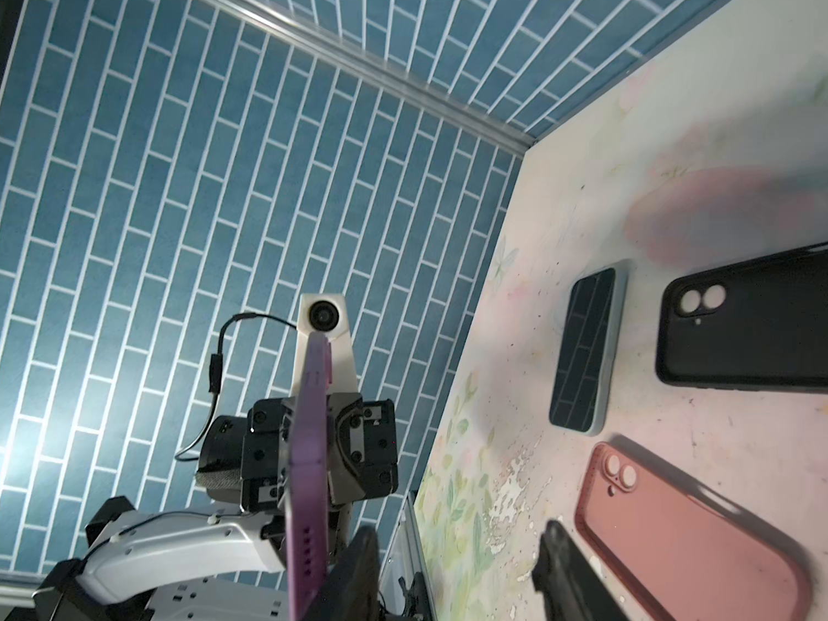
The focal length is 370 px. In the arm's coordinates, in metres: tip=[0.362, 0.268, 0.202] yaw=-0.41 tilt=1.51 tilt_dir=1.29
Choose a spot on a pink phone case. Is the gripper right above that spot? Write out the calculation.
Pink phone case: pixel (721, 589)
Going straight down, the gripper lands: right of the picture
Offset right in the picture ≈ -0.057 m
Offset up in the picture ≈ 0.040 m
Picture right, in the arm's axes = (cos(yaw), sin(yaw)) = (cos(-0.41), sin(-0.41)) = (0.917, -0.399)
Picture up, in the arm's axes = (-sin(yaw), cos(yaw)) = (0.399, 0.917)
Move = offset right × picture right + offset up × picture up = -0.057 × (0.917, -0.399) + 0.040 × (0.399, 0.917) = (-0.036, 0.059) m
Goal = tip + move = (0.362, 0.268) + (-0.036, 0.059) = (0.326, 0.327) m
Length of the move = √((-0.036)² + 0.059²) = 0.069 m
Lined up (within 0.02 m)? 0.069 ≥ 0.02, so no
